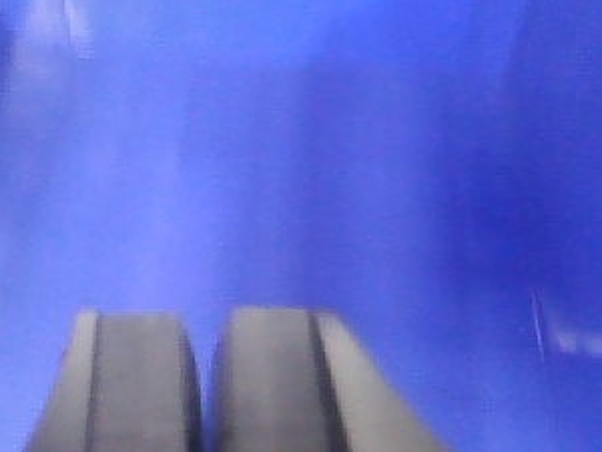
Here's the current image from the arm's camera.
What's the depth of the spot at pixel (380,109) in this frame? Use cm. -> 49.7 centimeters
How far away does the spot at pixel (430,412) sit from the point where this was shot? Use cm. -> 39.8 centimeters
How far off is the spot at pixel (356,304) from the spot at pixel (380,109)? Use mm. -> 116 millimeters
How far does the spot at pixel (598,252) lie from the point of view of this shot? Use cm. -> 36.7 centimeters
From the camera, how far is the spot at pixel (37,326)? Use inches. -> 16.0 inches
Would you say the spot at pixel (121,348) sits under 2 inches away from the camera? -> nope
